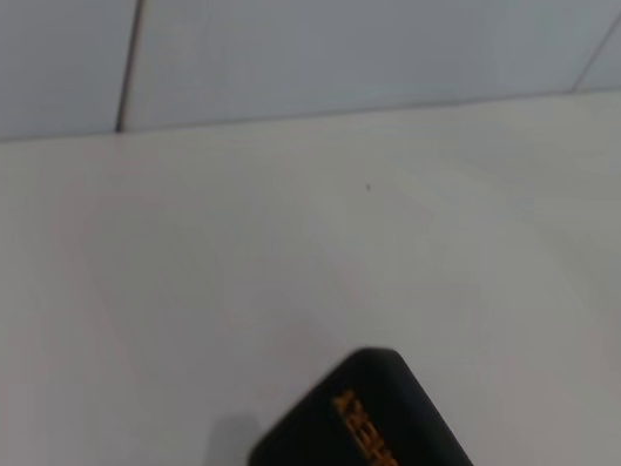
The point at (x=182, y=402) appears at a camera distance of 285 millimetres.
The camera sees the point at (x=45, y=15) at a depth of 314 millimetres.
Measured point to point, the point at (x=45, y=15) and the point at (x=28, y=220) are 91 millimetres apart.
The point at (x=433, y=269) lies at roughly 390 millimetres from the camera.
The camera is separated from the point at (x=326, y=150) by 438 millimetres.
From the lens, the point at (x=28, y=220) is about 327 millimetres away.
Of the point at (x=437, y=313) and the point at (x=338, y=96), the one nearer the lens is the point at (x=437, y=313).
